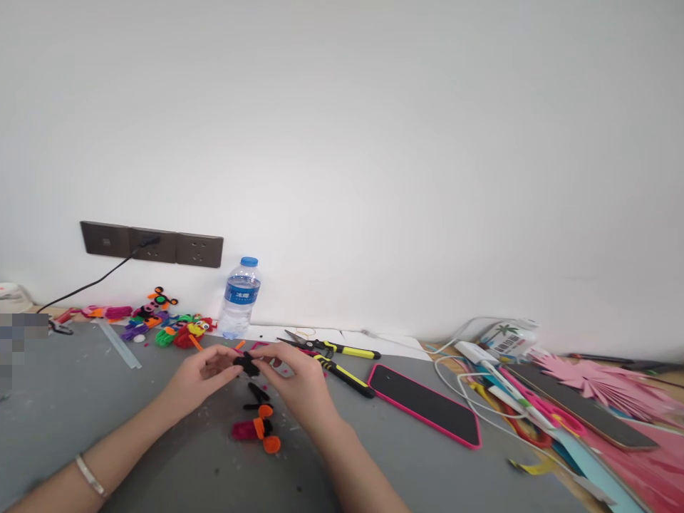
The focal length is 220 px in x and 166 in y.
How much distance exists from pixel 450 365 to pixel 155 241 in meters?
0.687

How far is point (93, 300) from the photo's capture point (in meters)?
0.338

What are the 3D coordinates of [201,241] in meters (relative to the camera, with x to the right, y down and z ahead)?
(-0.243, -0.036, 0.341)

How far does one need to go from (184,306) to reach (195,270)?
133 millimetres

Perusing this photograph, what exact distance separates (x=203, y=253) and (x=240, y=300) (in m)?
0.133

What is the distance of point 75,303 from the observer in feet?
1.059

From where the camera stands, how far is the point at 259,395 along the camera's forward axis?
31.5 cm

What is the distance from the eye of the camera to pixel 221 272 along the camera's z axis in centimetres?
39.6

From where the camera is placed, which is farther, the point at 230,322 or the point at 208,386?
the point at 230,322

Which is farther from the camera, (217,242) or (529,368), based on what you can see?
(529,368)

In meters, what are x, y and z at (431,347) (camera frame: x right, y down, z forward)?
(0.187, 0.280, 0.629)

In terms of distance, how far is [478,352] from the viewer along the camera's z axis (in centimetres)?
63.0

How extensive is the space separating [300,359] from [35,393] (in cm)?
37.5

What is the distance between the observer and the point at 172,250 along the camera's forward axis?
331 millimetres

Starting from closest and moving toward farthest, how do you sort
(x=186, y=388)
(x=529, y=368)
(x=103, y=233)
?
1. (x=186, y=388)
2. (x=103, y=233)
3. (x=529, y=368)

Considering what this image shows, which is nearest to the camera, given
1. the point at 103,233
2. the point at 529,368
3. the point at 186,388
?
the point at 186,388

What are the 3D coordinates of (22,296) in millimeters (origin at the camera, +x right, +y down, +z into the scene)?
(-651, 115, 258)

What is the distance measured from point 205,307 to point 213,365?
0.183 metres

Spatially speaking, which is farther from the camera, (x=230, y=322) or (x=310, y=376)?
(x=230, y=322)

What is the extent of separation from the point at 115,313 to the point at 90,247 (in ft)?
0.613

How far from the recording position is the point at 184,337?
329mm

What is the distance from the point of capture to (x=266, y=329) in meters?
0.468

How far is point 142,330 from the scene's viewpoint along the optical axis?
316 mm
